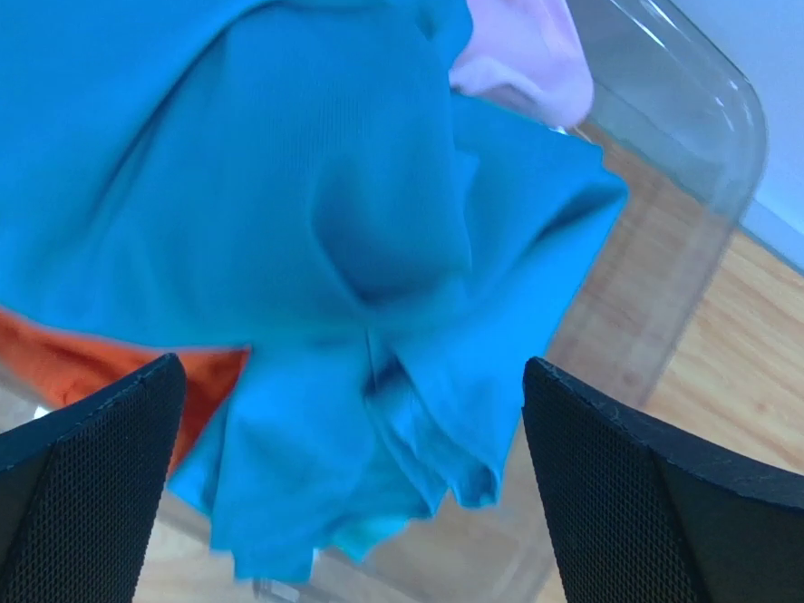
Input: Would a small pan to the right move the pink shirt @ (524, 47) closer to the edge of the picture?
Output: No.
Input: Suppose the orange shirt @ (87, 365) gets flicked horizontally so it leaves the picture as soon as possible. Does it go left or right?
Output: Left.
